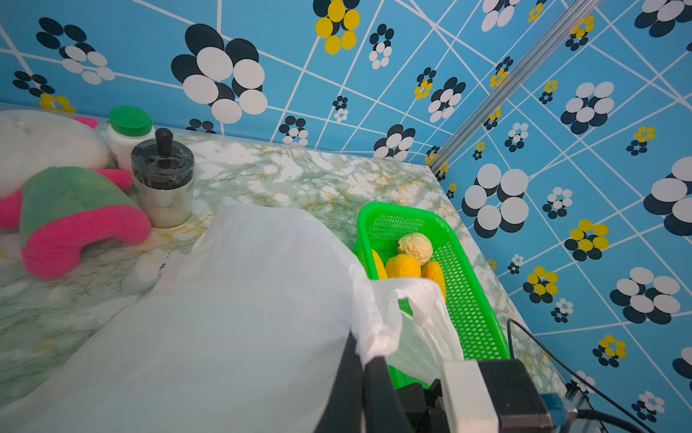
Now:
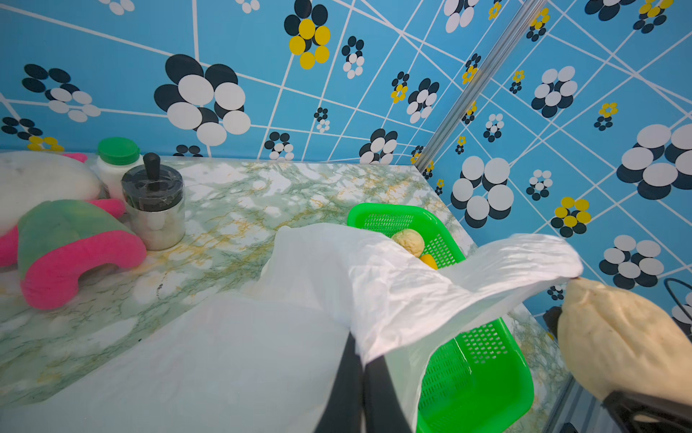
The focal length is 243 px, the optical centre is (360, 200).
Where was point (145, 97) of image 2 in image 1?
[161, 66]
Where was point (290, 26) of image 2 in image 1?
[319, 6]
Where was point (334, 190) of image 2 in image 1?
[345, 183]
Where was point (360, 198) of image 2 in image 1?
[371, 194]
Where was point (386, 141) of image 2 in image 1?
[403, 137]
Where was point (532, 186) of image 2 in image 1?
[550, 203]
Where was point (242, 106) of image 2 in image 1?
[261, 86]
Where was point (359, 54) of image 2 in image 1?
[387, 44]
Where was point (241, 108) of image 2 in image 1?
[259, 88]
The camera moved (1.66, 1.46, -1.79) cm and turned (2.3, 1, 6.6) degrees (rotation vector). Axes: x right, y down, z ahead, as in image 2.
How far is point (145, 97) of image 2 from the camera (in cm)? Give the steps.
Same point in image 1: (161, 66)
Lens distortion: small, but non-square pixels can throw off triangulation
Estimated depth ≈ 42.4 cm
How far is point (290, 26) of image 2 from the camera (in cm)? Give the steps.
Same point in image 1: (319, 6)
Lens distortion: small, but non-square pixels can throw off triangulation
Estimated depth ≈ 45.3 cm
